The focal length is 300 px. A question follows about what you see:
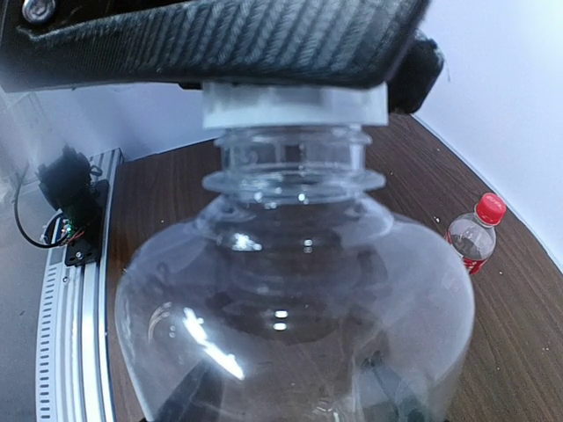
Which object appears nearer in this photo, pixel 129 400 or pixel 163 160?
pixel 129 400

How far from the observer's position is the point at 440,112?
2.013ft

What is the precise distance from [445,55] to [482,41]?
113 millimetres

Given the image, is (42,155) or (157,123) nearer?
(42,155)

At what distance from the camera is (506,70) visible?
0.408m

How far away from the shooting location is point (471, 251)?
282 millimetres

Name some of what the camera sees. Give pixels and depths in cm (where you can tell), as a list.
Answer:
- red cap (490,208): 25.2 cm
- clear bottle (290,290)

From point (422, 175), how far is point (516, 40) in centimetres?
32.6

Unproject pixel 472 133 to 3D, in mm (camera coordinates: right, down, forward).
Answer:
(399, -163, 538)

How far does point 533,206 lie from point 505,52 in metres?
0.292

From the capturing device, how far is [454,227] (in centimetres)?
30.5

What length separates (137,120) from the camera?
22.41 inches

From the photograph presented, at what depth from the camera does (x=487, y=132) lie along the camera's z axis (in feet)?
1.636

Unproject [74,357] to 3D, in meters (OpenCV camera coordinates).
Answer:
(-0.281, 0.197, 0.294)

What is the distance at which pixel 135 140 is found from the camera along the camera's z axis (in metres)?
0.602

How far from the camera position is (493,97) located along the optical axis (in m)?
0.456

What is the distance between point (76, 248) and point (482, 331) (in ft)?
2.032

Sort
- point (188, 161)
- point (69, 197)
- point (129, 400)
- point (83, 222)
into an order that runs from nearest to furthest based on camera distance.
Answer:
point (129, 400), point (69, 197), point (83, 222), point (188, 161)
